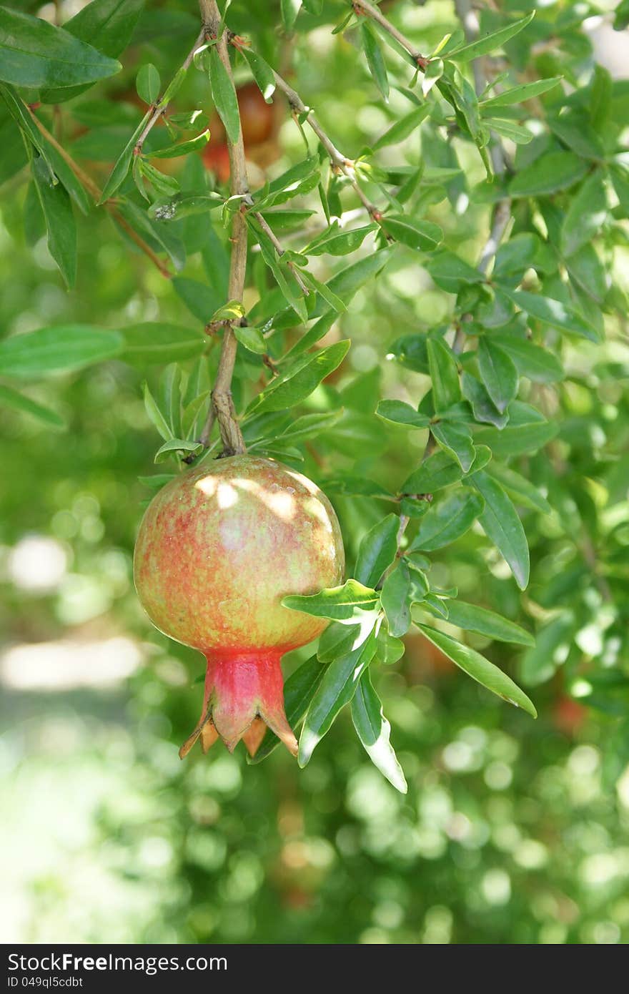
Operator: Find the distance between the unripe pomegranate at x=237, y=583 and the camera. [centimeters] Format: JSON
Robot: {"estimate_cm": 49.2}
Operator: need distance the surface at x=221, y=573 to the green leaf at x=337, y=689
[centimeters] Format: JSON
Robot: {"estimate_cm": 6.2}
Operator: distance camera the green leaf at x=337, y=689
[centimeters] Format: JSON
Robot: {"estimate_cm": 51.3}
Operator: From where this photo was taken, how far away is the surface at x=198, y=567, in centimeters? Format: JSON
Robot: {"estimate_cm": 49.6}
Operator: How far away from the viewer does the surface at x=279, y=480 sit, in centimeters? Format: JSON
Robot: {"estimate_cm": 50.9}
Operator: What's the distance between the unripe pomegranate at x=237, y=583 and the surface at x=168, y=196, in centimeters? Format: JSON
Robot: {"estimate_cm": 14.4}
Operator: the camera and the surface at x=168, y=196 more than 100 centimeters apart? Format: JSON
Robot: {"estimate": false}
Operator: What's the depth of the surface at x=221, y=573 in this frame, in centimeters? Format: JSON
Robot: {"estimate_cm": 49.2}
